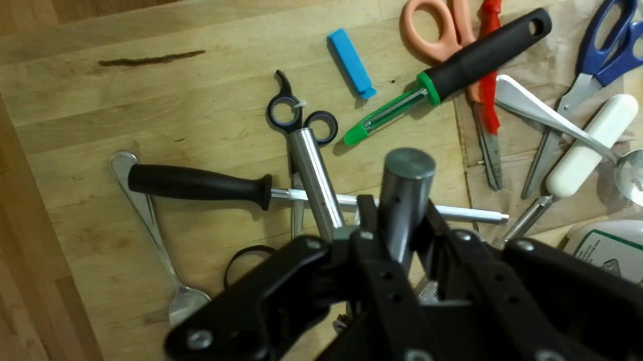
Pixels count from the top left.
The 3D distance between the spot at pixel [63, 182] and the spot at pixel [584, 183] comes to 47 cm.
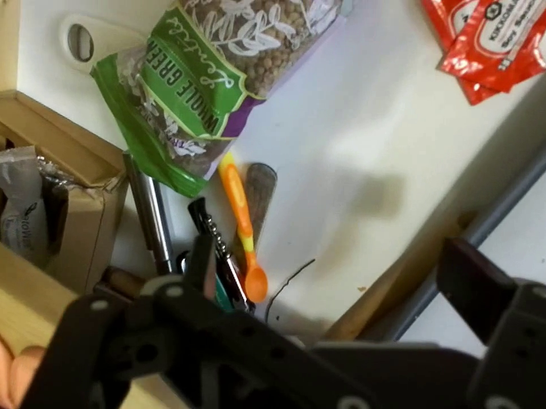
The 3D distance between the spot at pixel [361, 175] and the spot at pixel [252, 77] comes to 11 cm.
